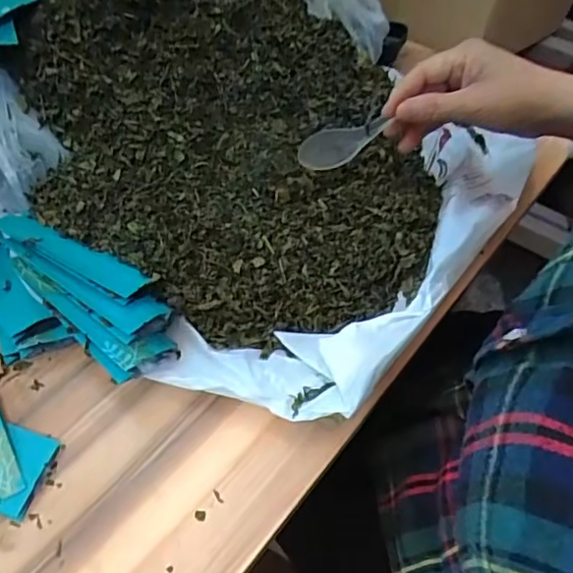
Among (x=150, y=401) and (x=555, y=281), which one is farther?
(x=150, y=401)

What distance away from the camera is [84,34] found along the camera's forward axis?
432 mm

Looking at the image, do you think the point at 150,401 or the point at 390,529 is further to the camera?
the point at 390,529

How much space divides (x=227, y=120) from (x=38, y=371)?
26.5 centimetres

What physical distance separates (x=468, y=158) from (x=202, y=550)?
380 millimetres

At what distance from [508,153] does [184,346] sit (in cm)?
32.7

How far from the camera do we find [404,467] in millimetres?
444

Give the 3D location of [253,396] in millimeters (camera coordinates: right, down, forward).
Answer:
(-23, 74, 377)

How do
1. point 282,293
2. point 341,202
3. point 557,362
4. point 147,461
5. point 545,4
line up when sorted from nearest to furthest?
point 557,362 < point 147,461 < point 282,293 < point 341,202 < point 545,4

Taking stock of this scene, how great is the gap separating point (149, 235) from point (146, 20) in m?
0.190

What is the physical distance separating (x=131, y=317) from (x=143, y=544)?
14.7cm

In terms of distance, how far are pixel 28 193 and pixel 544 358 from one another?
0.396m

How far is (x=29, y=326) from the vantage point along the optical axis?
395 mm

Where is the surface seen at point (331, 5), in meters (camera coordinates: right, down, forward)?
(0.044, -0.282, 0.576)

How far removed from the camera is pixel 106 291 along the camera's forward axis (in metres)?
0.391

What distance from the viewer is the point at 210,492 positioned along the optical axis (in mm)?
365

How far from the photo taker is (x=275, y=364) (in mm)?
398

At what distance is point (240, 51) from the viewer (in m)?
0.511

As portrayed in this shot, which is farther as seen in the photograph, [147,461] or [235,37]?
[235,37]

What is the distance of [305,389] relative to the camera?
0.387 m

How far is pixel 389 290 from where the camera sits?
1.427 feet

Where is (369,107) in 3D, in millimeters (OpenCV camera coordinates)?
(75, -166, 538)

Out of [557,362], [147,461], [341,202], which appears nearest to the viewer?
[557,362]
